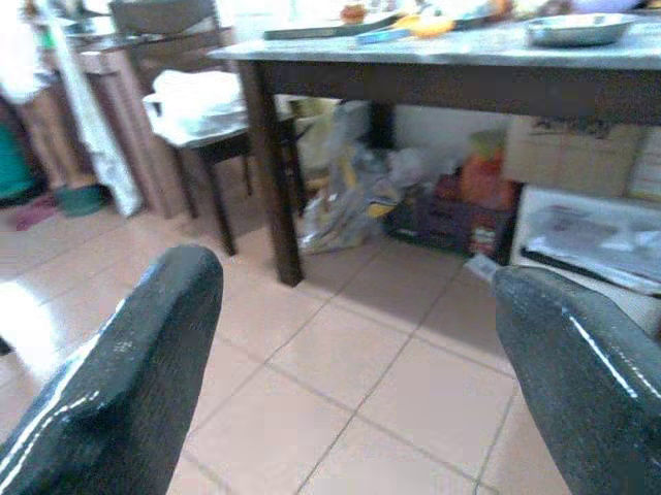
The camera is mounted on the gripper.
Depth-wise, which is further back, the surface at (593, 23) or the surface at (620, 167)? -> The surface at (620, 167)
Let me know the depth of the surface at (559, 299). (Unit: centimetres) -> Roughly 8 centimetres
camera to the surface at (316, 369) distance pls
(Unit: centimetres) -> Roughly 102 centimetres
